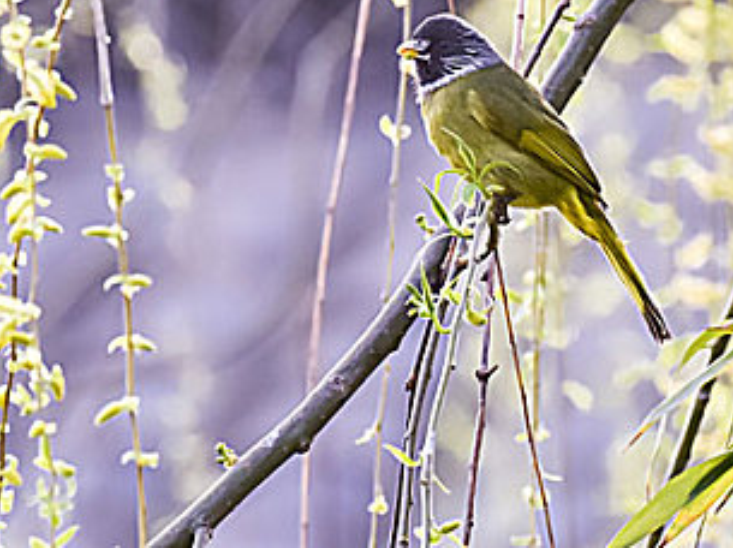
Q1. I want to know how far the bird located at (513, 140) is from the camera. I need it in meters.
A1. The bird located at (513, 140) lies at roughly 1.27 m from the camera.

